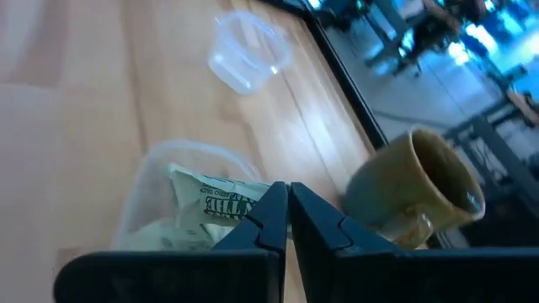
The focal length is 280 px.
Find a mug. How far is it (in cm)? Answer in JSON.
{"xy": [414, 194], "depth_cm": 23.6}
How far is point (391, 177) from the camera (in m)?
0.25
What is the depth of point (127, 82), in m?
0.26
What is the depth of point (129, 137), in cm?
23.0
